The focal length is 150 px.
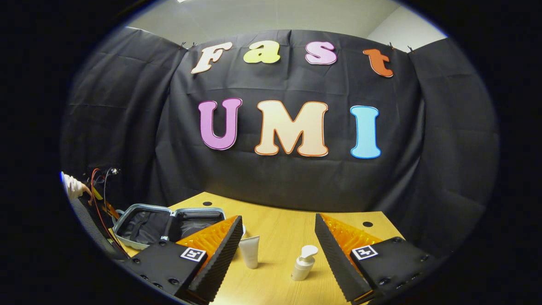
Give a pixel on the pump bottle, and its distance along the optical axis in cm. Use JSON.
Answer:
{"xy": [304, 262], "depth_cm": 24.0}

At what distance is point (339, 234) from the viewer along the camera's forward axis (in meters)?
0.094

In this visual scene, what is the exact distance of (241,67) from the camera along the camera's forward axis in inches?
32.10

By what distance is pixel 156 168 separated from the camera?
89.3 centimetres

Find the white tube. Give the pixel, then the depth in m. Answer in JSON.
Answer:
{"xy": [250, 252], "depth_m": 0.303}

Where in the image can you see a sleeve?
(72, 187)

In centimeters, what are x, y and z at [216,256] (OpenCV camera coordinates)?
(-3.7, 7.7, 6.8)

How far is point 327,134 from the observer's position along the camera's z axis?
2.307 feet

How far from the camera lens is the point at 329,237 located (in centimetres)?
9.4

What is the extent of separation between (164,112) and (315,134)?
1.092 meters

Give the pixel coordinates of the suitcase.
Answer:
[144,222]

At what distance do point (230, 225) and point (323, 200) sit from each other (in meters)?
0.706

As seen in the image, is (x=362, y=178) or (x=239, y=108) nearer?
(x=362, y=178)

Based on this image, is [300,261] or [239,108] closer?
[300,261]

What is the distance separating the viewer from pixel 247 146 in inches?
30.50

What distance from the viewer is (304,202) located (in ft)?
2.429

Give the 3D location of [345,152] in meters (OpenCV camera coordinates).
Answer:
(0.377, -0.002, 0.671)

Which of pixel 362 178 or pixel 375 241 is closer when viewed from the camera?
pixel 375 241

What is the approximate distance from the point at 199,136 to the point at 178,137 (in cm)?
19.6

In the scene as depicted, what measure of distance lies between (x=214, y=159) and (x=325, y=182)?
64.1cm

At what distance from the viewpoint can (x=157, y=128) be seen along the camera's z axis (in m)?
0.872

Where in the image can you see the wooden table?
(280, 277)
